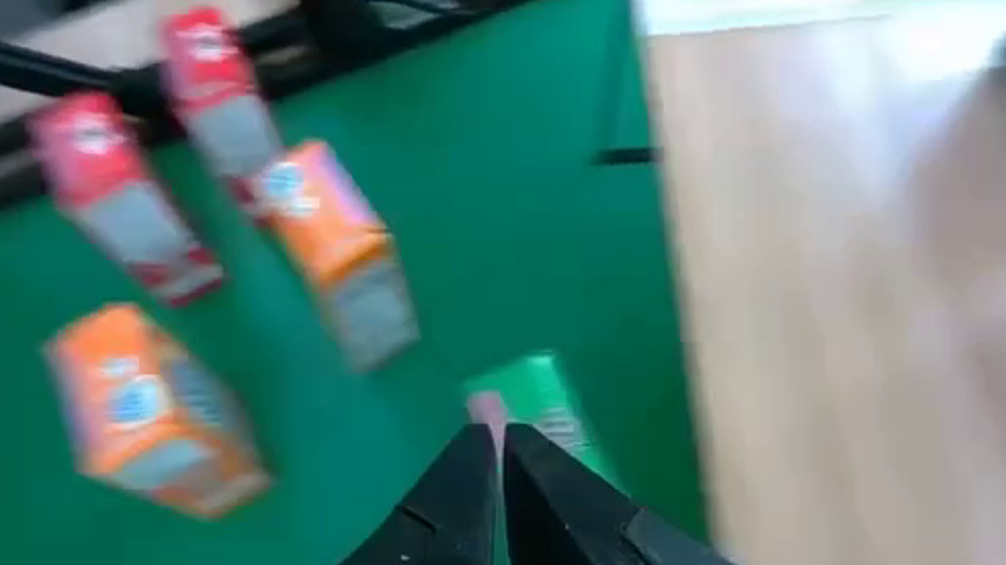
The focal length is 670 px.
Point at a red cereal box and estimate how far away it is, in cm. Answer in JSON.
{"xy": [111, 197], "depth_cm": 34.8}
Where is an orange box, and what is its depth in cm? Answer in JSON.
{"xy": [160, 435], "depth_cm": 28.5}
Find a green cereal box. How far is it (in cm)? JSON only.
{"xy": [521, 392], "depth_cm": 26.9}
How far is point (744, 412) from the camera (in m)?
0.23
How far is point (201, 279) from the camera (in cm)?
43.7
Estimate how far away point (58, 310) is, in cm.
46.6
